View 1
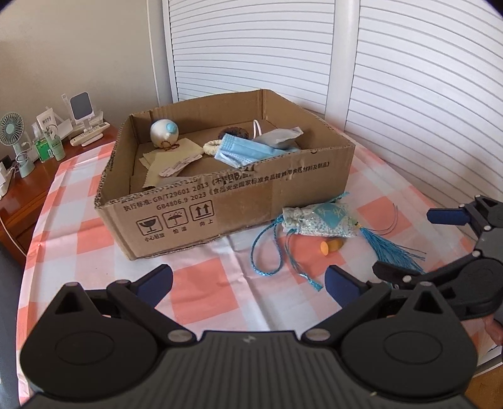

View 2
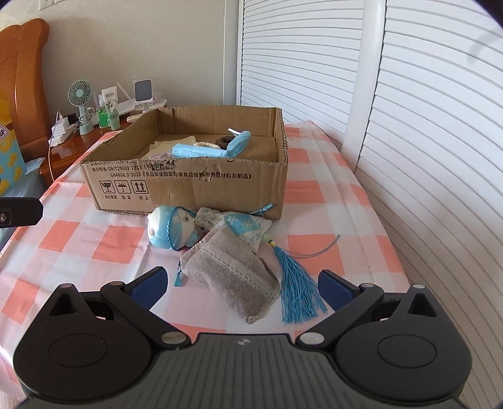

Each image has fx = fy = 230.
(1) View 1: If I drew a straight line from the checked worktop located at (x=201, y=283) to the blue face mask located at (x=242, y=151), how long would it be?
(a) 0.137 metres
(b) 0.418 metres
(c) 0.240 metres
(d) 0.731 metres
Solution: a
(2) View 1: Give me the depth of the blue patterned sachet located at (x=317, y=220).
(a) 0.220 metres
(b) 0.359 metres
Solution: a
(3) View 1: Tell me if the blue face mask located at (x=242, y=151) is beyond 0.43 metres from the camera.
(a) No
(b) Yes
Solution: a
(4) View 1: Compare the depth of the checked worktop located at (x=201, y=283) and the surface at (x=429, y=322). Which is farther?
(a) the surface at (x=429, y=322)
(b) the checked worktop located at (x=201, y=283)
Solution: b
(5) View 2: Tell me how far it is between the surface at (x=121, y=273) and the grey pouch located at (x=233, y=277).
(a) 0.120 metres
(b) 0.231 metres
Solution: a
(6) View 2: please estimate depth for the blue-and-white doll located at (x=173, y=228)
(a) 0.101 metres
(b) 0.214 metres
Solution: b
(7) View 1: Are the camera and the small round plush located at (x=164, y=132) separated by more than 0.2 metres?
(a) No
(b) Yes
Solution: b
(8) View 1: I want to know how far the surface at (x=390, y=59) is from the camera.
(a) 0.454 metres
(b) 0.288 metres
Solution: b
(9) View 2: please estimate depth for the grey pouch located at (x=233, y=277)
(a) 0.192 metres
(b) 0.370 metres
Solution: a
